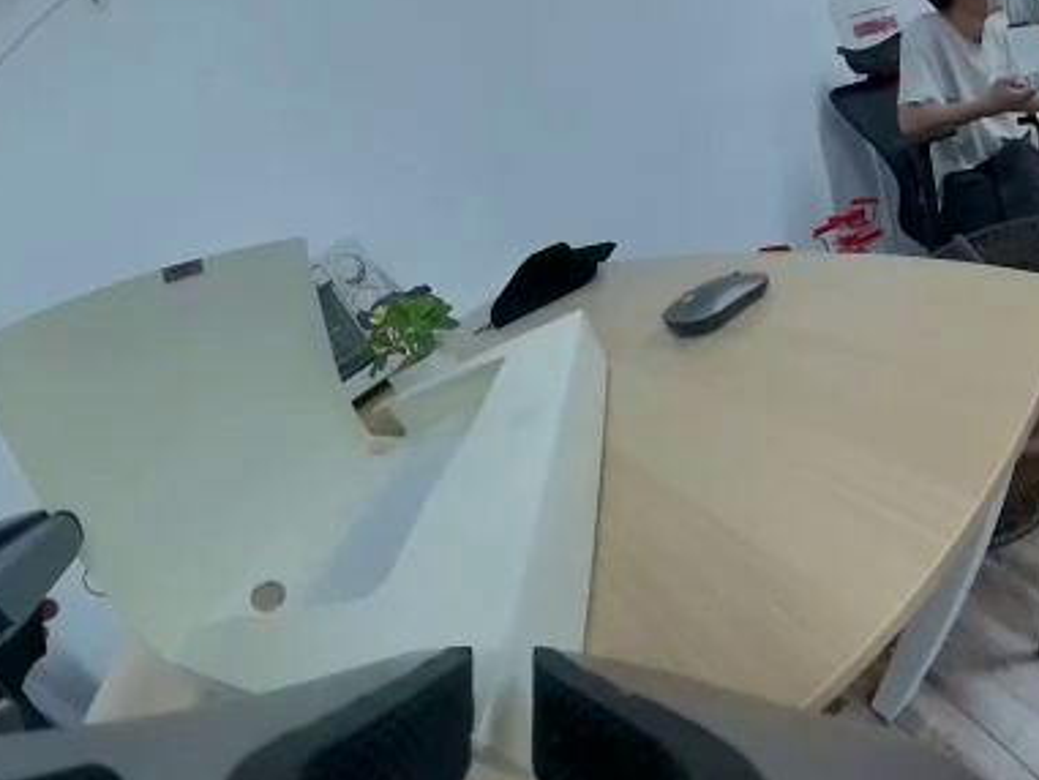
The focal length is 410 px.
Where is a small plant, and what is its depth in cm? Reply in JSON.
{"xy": [404, 325], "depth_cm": 43.5}
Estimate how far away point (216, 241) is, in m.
0.759
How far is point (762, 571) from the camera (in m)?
0.144
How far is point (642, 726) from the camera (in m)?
0.066
